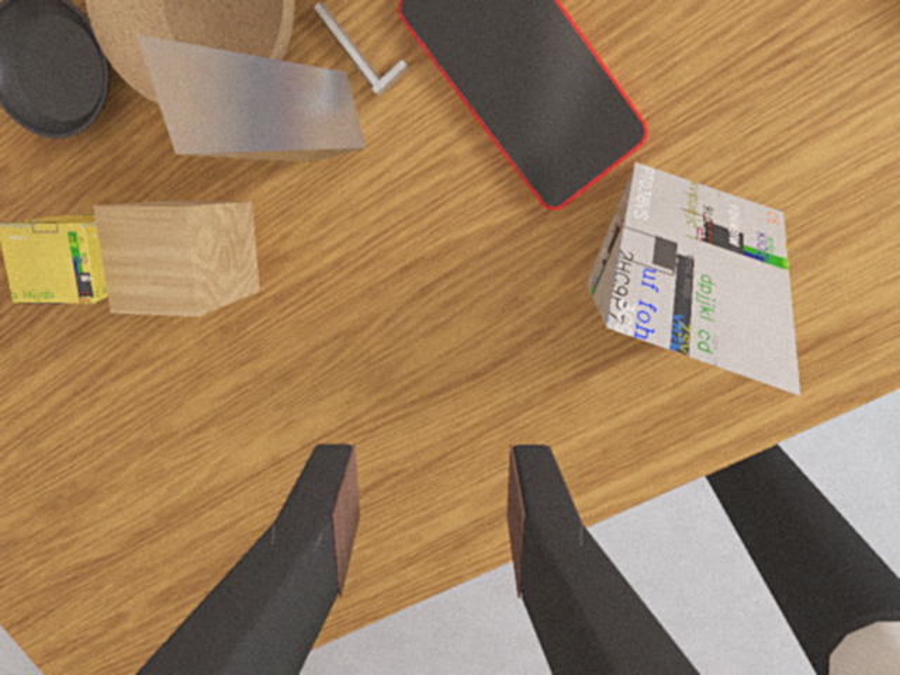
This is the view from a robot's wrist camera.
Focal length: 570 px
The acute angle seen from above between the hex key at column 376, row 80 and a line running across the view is 51°.
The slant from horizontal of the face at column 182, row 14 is 0°.
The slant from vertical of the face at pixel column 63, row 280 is 77°.
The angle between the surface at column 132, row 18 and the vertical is 50°.
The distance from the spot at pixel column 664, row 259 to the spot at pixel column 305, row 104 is 21.3 cm.
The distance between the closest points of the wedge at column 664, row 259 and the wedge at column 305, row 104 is 16.4 cm.
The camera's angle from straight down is 18°.
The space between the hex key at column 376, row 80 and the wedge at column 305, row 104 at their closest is 0.8 cm.
